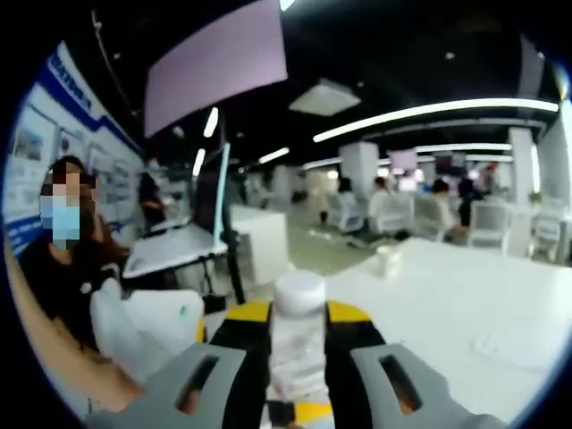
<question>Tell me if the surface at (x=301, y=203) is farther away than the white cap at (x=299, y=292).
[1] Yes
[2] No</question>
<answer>1</answer>
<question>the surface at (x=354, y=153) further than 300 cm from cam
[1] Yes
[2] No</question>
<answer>1</answer>
